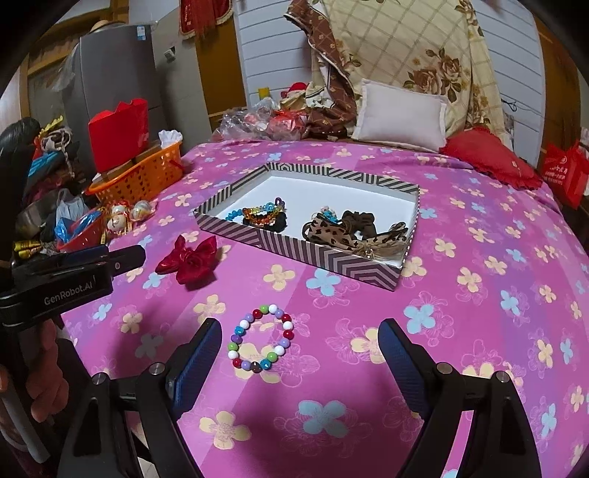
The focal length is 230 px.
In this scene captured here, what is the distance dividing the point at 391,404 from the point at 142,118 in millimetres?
791

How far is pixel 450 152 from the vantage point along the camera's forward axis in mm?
619

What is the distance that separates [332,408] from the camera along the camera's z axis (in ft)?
0.508

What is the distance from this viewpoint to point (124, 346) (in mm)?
207

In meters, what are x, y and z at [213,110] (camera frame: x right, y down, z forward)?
(-0.558, -1.023, 1.213)

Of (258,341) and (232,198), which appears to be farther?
(232,198)

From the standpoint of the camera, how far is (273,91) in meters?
1.035

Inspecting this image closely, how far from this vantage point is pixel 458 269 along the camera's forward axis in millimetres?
244

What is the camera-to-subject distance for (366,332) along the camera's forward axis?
0.205 meters

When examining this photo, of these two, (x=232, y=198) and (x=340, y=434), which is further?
(x=232, y=198)

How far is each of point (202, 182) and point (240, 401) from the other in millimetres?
559

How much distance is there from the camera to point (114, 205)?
419 millimetres

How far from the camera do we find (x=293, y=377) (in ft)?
0.591

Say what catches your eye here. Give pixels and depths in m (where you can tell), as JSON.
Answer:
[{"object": "striped box", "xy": [305, 254], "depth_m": 0.268}, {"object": "red bow", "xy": [189, 259], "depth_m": 0.284}, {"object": "multicoloured bead bracelet", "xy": [259, 338]}]

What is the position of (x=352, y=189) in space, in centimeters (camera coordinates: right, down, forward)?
(10.9, -14.0, 41.5)

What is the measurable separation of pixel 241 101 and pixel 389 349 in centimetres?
150.7

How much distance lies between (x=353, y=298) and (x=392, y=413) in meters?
0.127

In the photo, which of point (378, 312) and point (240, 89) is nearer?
point (378, 312)
